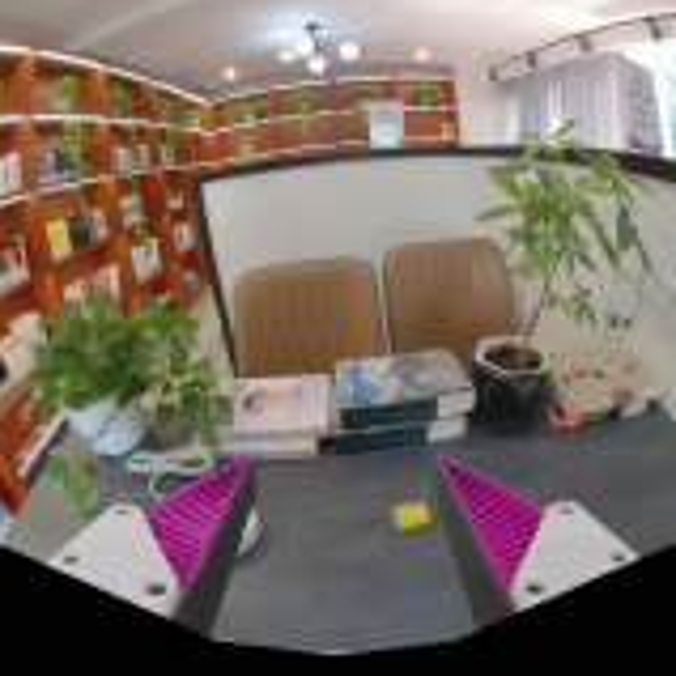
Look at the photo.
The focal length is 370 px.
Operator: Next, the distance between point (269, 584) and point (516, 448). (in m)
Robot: 0.402
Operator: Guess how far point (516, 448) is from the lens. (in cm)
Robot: 51.1
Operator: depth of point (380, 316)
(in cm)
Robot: 103.5
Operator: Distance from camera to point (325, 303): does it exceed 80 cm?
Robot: Yes
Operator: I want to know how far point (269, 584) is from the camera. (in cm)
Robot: 36.4
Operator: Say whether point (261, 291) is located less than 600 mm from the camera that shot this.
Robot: No
